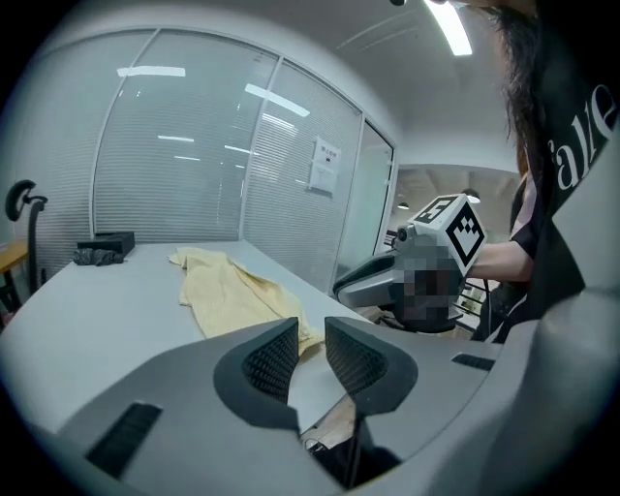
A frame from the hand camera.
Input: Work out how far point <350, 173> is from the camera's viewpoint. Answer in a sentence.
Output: Point <350, 173> is at a depth of 1.47 m.
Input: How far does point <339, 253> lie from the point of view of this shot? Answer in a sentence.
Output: Looking through the camera, point <339, 253> is about 1.71 m away.
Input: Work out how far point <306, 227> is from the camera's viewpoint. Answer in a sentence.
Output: The distance between the camera and point <306, 227> comes out to 1.35 m.
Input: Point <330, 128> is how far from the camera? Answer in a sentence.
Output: Point <330, 128> has a depth from the camera of 1.18 m.
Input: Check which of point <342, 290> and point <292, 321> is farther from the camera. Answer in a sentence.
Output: Between point <342, 290> and point <292, 321>, the one lying at greater depth is point <342, 290>.
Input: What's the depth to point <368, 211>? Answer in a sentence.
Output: Point <368, 211> sits 1.93 m from the camera.
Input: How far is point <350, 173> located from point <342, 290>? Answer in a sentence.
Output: The Euclidean distance from point <350, 173> to point <342, 290> measures 1.61 m.
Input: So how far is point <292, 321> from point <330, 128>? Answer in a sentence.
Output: The direct distance between point <292, 321> and point <330, 128> works out to 1.63 m.
